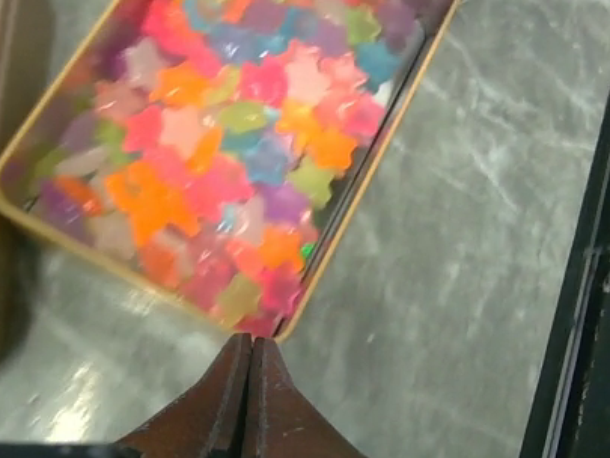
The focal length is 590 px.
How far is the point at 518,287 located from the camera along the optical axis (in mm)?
278

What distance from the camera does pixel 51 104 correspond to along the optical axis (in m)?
0.22

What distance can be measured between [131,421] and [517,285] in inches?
7.21

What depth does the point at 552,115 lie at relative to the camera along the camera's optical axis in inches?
12.16

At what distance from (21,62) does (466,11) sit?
0.22 m

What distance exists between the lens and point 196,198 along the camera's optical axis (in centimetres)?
24.0

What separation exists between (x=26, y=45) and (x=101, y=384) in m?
0.13

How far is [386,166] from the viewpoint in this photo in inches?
11.08

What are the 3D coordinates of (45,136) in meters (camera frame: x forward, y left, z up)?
(0.223, 0.099, 0.035)

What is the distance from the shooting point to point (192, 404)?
9.5cm

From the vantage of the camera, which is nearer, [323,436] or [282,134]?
[323,436]

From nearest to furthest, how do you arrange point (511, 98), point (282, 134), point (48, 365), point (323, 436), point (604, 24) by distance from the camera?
point (323, 436) < point (48, 365) < point (282, 134) < point (511, 98) < point (604, 24)

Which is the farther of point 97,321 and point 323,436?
point 97,321

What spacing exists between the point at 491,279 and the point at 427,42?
4.59 inches

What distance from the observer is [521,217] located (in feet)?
0.95

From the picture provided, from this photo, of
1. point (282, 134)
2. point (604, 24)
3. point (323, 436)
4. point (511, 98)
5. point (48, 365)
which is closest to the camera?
point (323, 436)

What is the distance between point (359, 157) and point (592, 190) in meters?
0.12

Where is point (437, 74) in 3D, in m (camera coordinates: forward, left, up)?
(0.301, -0.065, 0.076)

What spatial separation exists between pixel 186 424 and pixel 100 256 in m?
0.13

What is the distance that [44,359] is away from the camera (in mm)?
226

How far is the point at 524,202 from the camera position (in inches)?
11.48

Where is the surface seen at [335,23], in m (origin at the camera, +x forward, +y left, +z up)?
(0.282, -0.014, 0.095)

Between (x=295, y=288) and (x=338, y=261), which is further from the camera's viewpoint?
(x=338, y=261)
